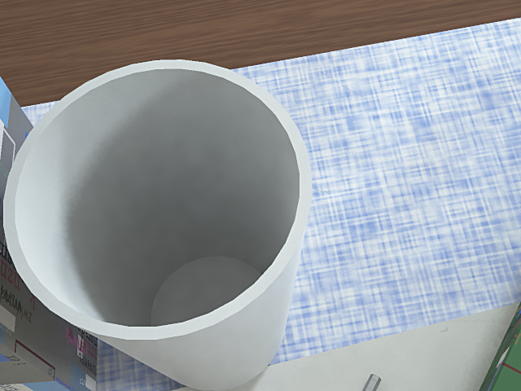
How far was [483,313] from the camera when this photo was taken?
0.280 metres

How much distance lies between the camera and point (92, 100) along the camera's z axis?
0.671 feet

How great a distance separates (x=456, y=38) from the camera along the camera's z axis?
1.107 feet

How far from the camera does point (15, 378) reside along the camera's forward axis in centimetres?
23.0

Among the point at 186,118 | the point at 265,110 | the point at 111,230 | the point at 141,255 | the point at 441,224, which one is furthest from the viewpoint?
the point at 441,224

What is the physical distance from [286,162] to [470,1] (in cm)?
116.9

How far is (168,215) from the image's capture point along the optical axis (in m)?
0.263

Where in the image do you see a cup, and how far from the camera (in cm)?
(165,217), 26.3 cm

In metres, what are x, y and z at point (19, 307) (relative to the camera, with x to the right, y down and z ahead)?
(-0.068, 0.031, 0.212)

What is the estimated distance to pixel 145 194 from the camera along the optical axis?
247 millimetres

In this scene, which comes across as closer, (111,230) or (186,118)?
(186,118)

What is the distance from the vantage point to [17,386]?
240mm

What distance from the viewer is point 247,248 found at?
0.917 ft

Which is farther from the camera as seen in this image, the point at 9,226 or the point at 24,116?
the point at 24,116

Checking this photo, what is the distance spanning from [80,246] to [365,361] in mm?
114

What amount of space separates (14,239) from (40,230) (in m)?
0.016

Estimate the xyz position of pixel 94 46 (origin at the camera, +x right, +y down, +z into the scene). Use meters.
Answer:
(-0.286, -0.255, 1.291)

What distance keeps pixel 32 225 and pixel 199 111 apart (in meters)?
0.057
